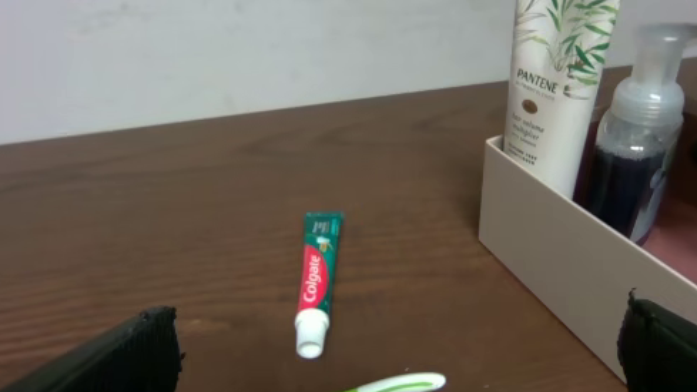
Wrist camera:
Which direction, right or left, must x grow across the image so that the bottle located at (644, 119) gets a larger x than the toothpaste tube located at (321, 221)? Return JSON. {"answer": "right"}
From the camera's view, which of right or left makes the statement 'the bottle located at (644, 119) lies to the ___ of the toothpaste tube' untrue? Return JSON. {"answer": "left"}
Discarding the one that sits lower in the picture, which of the bottle located at (644, 119) or the toothpaste tube is kept? Return JSON. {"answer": "the bottle"}
